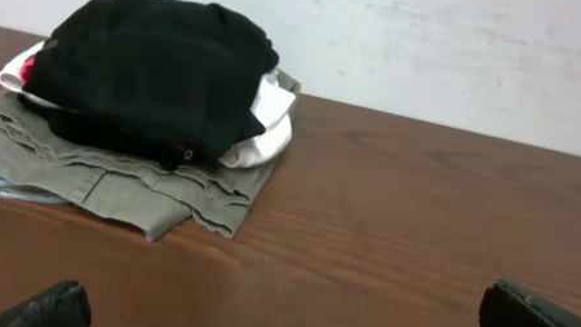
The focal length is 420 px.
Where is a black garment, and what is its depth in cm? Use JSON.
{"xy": [151, 63], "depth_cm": 30.2}
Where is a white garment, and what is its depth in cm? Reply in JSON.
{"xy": [257, 149], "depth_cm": 37.4}
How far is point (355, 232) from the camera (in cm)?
38.0
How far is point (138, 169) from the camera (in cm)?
33.4
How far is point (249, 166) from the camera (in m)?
0.37
